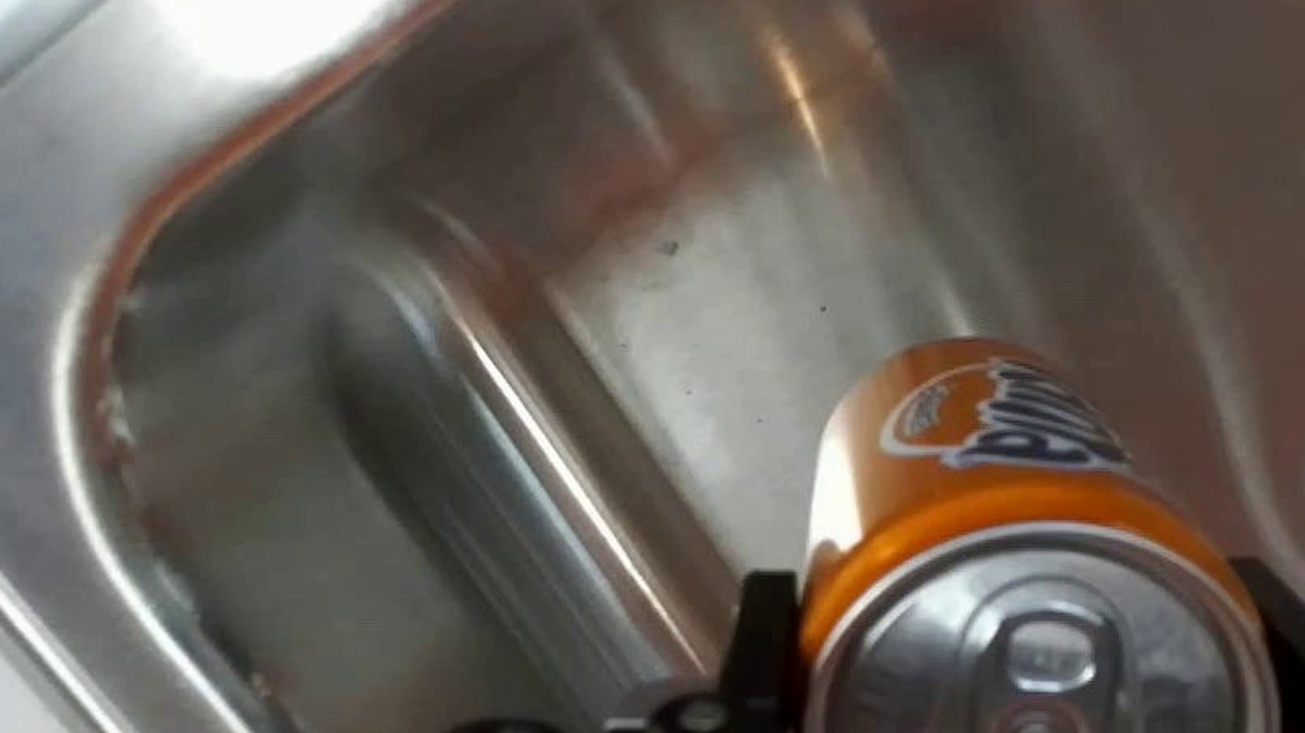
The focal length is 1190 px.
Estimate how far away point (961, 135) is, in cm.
26.4
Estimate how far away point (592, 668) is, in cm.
28.4
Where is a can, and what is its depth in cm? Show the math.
Location: (1042, 698)
Edge pixels: (802, 616), (1257, 616)
Size in the image = 1257 - 802 = 455 px
Physical size ~ 5.2 cm
Distance from the camera = focal length * physical size / size in the image = 1190 * 5.2 / 455 = 13.6 cm
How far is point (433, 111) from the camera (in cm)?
24.6
